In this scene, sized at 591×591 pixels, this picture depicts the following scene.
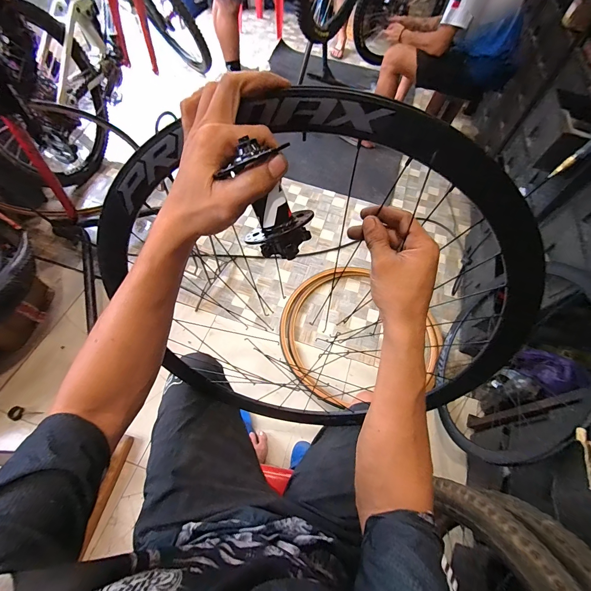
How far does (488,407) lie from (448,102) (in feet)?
5.74

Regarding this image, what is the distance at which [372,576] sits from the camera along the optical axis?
278 mm

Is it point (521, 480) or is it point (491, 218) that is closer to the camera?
point (491, 218)

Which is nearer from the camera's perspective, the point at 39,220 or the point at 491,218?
the point at 491,218

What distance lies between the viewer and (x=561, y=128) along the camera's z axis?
100.4 centimetres

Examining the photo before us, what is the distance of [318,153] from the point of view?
6.064 feet

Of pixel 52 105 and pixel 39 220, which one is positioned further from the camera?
pixel 39 220

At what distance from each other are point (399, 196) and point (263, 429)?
151.6cm

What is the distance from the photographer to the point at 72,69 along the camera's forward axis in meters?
1.42

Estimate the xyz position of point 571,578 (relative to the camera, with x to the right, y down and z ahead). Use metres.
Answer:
(0.452, 0.463, 0.494)

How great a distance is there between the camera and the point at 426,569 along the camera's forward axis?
266 millimetres

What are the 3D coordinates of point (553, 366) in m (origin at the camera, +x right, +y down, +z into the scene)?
(0.818, 0.224, 0.958)

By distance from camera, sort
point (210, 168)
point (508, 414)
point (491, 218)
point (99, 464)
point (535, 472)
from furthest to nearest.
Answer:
point (508, 414)
point (535, 472)
point (491, 218)
point (99, 464)
point (210, 168)

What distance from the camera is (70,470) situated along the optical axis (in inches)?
9.90

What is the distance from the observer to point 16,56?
2.129 feet

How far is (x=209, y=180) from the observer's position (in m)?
0.24

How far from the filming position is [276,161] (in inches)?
8.92

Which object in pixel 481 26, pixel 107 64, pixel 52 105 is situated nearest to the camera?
pixel 52 105

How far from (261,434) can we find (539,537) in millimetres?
755

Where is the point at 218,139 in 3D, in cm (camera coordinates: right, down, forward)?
(-6.2, -12.5, 24.1)

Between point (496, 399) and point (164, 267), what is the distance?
1226mm

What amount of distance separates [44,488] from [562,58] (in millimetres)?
2151

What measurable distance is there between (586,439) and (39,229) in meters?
2.13
